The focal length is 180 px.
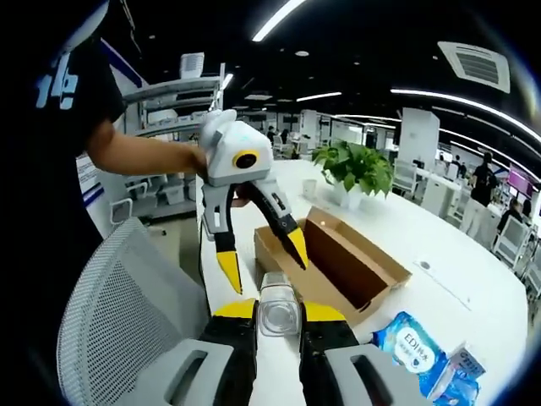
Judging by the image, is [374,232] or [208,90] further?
[208,90]

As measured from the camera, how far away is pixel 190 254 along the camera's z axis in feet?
5.26

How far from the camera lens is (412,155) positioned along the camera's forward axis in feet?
12.68

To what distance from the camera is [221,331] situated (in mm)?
65

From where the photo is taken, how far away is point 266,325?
0.327 ft

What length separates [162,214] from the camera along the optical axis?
6.625 ft

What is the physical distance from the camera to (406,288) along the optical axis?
13.92 inches

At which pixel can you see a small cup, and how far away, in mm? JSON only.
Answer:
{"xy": [309, 188], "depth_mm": 854}

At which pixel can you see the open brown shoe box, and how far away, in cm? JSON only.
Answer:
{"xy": [338, 254], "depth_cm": 38.5}

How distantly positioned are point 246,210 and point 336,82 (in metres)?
4.79

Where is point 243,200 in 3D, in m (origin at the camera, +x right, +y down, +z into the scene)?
(-0.048, -0.024, 0.244)

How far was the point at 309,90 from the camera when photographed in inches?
175.65

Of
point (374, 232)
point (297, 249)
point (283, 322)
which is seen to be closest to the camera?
point (283, 322)

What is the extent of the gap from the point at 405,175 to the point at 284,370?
11.226ft

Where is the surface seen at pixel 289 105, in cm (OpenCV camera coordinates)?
(39.6, -404.7, 555.7)

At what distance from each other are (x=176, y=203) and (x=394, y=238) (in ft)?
8.49

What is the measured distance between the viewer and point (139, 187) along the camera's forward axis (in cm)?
170.6

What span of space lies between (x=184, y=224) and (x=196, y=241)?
47.4cm

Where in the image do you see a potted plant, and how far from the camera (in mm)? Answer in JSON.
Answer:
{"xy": [355, 165], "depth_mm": 652}

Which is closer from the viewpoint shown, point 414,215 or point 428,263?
point 428,263

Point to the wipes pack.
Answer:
(414,351)
